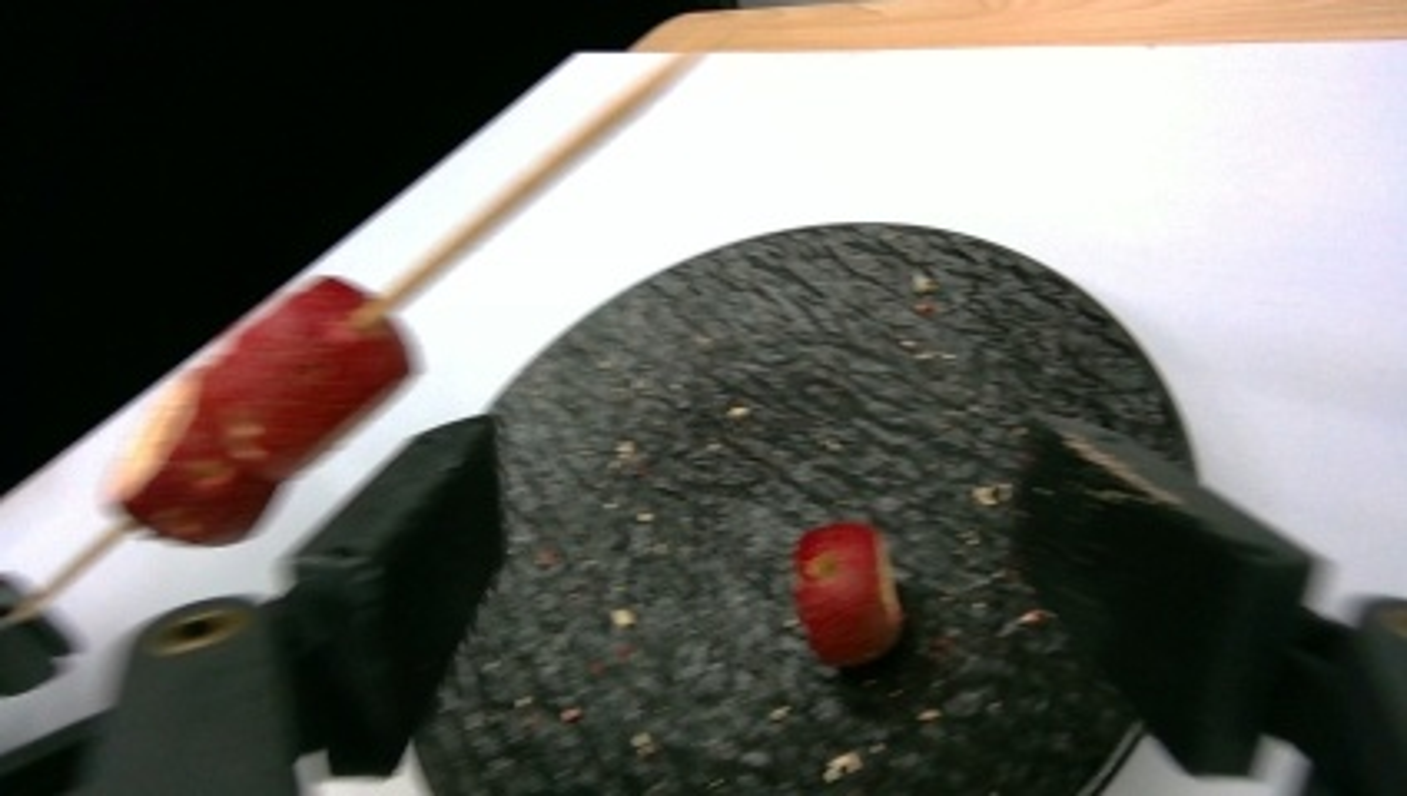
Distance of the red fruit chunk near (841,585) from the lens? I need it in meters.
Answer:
0.145 m.
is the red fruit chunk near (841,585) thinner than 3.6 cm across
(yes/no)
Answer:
Yes.
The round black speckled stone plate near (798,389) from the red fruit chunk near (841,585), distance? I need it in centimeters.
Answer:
8.5 cm.
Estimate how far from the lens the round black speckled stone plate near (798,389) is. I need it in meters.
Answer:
0.220 m.
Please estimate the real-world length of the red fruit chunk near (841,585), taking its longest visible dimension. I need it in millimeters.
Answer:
28 mm.
